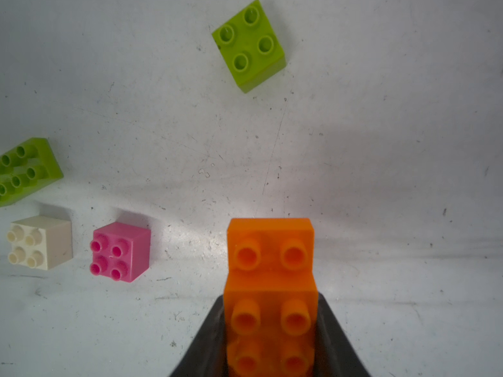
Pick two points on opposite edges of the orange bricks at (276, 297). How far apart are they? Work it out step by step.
Physical size ≈ 3.3 cm
Opposite edges: (224, 297), (317, 297)
Size in pixels = 317 - 224 = 93 px
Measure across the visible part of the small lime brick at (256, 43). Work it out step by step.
Physical size ≈ 3.2 cm
Opposite edges: (224, 59), (275, 34)
Size in pixels = √((275 - 224)² + (59 - 34)²) = 57 px
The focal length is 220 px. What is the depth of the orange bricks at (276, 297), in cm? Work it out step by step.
Depth = focal length · physical size / size in pixels = 220 · 3.3 / 93 = 7.8 cm
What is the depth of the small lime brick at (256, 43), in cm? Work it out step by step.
Depth = focal length · physical size / size in pixels = 220 · 3.2 / 57 = 12.4 cm
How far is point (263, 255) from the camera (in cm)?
8.2
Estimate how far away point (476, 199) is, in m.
0.14
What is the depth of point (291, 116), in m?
0.14
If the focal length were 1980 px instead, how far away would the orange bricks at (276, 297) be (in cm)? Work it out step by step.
Depth = focal length · physical size / size in pixels = 1980 · 3.3 / 93 = 70.3 cm
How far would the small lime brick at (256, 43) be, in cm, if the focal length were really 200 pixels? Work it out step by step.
Depth = focal length · physical size / size in pixels = 200 · 3.2 / 57 = 11.2 cm
